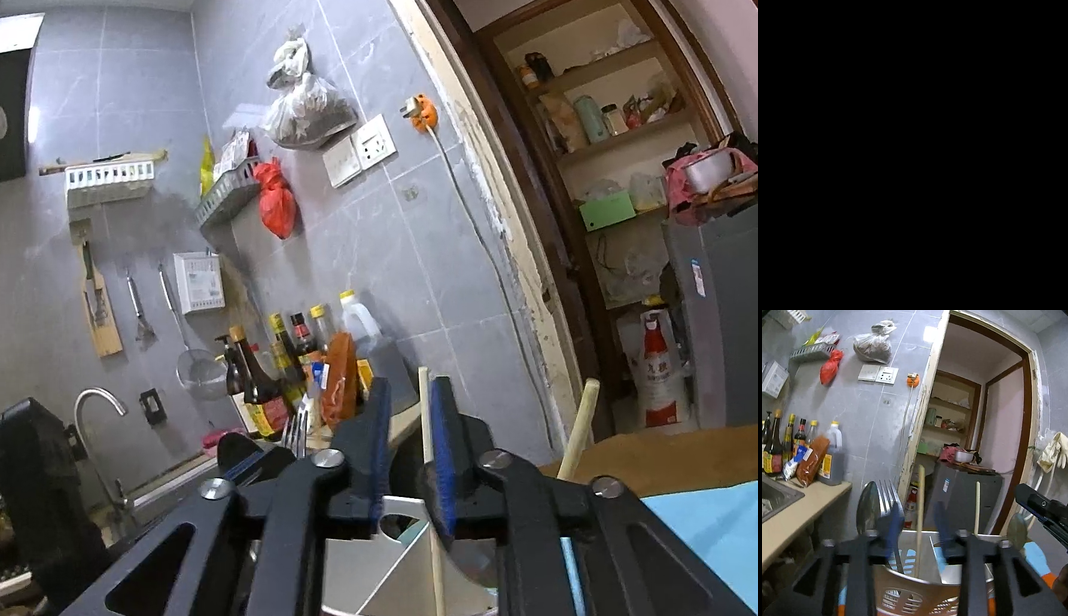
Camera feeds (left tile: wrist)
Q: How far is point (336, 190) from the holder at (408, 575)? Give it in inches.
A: 28.4
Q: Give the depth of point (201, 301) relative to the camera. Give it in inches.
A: 33.8
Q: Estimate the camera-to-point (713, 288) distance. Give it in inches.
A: 23.5
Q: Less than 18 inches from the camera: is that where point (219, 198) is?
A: no
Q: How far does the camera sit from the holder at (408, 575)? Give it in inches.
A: 5.3
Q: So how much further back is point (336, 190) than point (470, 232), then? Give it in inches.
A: 5.8
